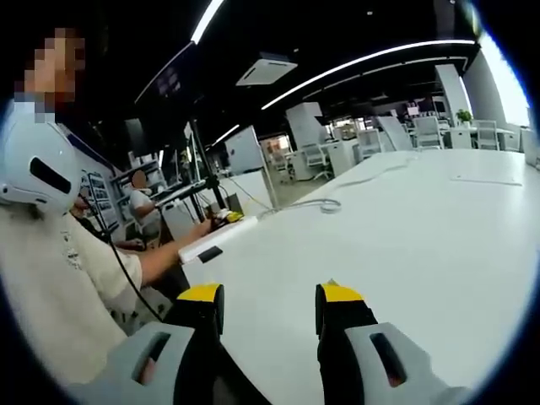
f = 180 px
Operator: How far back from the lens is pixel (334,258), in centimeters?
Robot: 23.8cm
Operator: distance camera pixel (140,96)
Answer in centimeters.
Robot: 74.7cm
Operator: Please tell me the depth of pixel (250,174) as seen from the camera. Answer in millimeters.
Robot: 2038mm
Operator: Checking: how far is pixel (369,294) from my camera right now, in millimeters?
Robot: 153mm
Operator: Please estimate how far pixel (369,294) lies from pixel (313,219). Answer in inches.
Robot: 9.6in
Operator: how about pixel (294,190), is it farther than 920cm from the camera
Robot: Nope
